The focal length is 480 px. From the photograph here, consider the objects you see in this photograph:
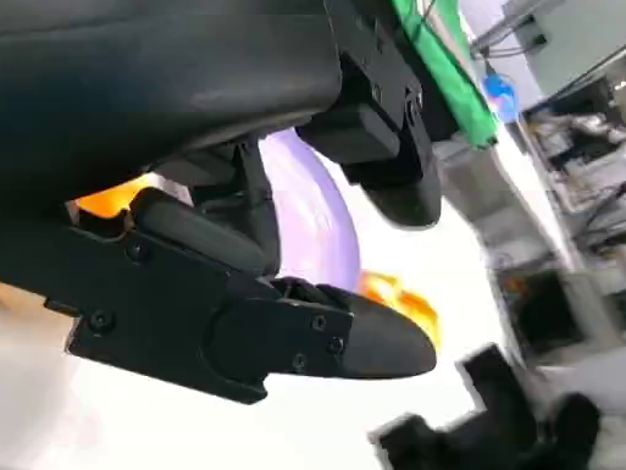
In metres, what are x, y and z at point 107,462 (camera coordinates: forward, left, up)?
(0.226, 0.093, -0.104)

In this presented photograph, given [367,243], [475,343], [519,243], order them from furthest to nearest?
[519,243] → [475,343] → [367,243]

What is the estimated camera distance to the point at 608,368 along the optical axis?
271.9 centimetres

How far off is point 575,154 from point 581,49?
138.7 centimetres

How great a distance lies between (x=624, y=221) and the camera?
209.9 centimetres

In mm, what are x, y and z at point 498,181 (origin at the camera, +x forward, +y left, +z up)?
(1295, -512, 149)

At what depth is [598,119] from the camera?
201.5cm

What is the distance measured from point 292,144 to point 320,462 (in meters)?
0.26

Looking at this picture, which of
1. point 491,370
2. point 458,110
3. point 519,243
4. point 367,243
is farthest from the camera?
point 519,243

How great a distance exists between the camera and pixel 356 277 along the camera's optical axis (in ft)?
1.37

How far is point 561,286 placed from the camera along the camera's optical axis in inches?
90.14

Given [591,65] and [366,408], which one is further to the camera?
[591,65]

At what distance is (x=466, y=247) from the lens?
0.84 m

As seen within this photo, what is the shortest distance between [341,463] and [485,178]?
111.2 cm

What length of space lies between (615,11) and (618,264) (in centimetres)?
378.2

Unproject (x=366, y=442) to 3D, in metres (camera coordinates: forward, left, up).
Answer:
(0.381, -0.043, -0.166)

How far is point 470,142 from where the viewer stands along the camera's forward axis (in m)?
1.04

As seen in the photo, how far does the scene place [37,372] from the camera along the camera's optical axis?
0.22 meters

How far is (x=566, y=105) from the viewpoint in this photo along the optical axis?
2.50m

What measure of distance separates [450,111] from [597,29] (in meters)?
0.61

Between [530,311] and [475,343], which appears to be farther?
[530,311]

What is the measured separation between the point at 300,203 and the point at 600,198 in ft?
7.11

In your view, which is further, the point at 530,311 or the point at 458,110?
the point at 530,311
